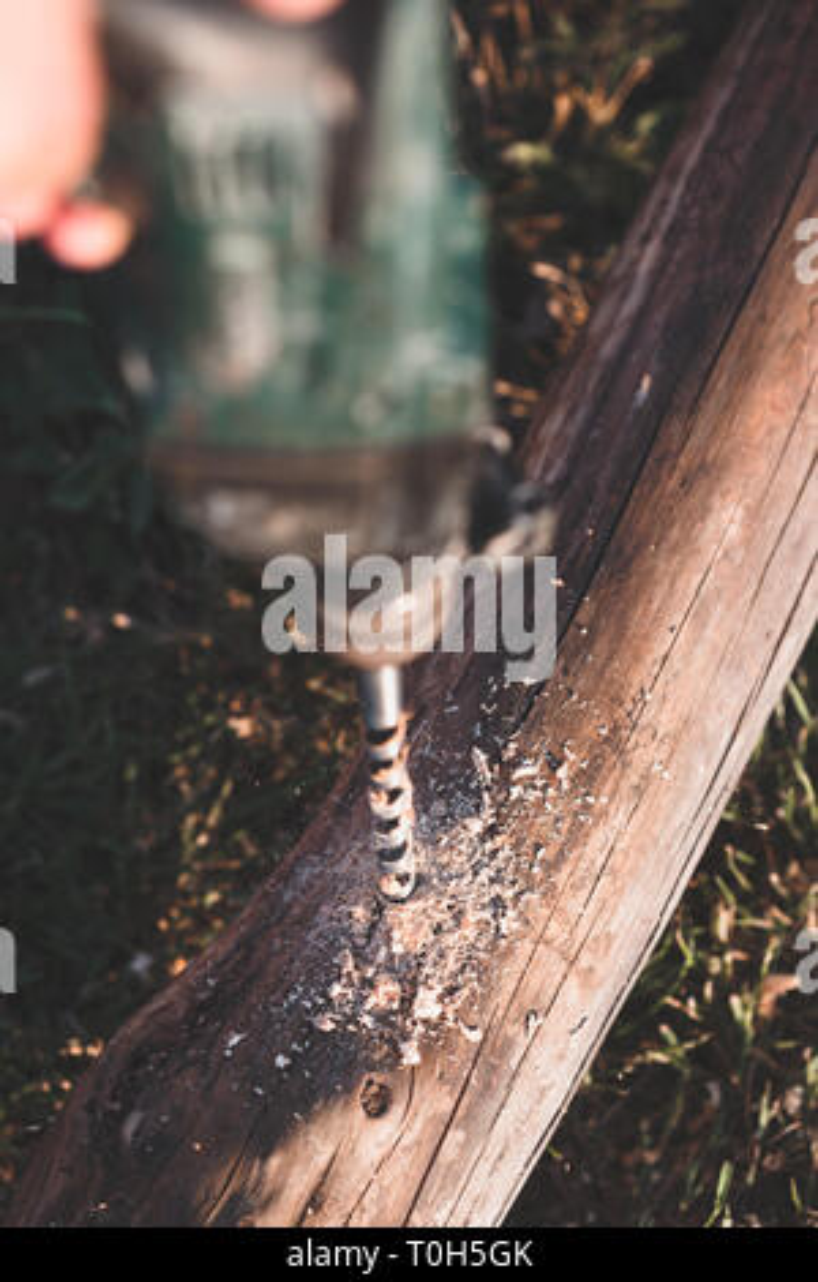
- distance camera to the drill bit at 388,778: 65.6 cm.
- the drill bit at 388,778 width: 1.6 cm.
